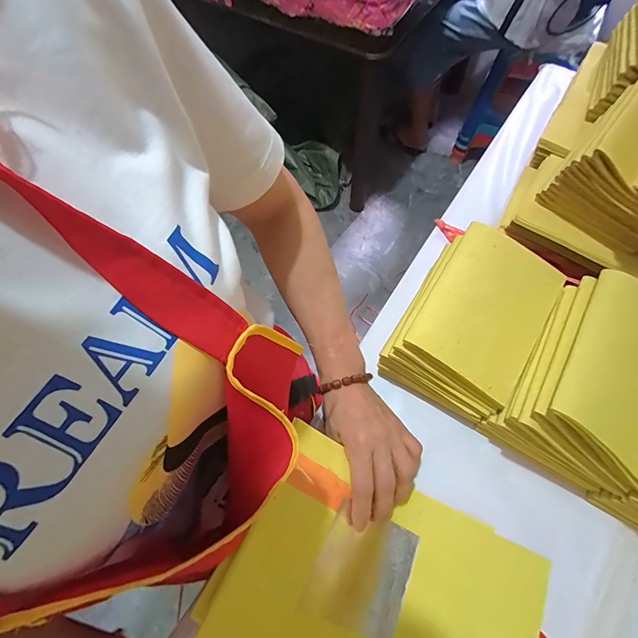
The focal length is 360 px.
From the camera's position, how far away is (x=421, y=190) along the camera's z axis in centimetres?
170.0

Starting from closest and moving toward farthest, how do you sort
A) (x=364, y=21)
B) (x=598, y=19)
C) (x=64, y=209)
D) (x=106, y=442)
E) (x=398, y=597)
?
1. (x=64, y=209)
2. (x=106, y=442)
3. (x=398, y=597)
4. (x=364, y=21)
5. (x=598, y=19)

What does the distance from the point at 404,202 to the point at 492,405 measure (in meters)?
1.456

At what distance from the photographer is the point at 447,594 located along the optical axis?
1.065ft

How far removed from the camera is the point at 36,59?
137mm

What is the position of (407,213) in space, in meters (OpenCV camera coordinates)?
(0.398, -0.475, 1.612)

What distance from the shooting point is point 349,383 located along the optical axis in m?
0.349

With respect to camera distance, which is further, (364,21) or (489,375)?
(364,21)

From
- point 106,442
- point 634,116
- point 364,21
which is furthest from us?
point 364,21

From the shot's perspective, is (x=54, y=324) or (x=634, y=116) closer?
(x=54, y=324)

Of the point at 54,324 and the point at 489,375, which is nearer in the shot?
the point at 54,324

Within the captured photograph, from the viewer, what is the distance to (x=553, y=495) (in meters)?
0.366

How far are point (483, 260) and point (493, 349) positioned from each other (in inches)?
3.67

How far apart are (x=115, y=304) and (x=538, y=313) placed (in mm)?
373

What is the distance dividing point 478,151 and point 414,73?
1.473 feet

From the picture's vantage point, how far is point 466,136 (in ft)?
5.443

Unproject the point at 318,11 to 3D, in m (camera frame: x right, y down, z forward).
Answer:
(-0.001, -0.876, 1.020)

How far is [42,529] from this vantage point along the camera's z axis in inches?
5.22

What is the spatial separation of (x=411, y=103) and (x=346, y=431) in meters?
1.653

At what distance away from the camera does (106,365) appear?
0.147 metres

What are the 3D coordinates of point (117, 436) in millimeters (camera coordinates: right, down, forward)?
(-83, 48, 148)

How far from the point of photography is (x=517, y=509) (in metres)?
0.380

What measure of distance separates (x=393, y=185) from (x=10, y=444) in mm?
1660
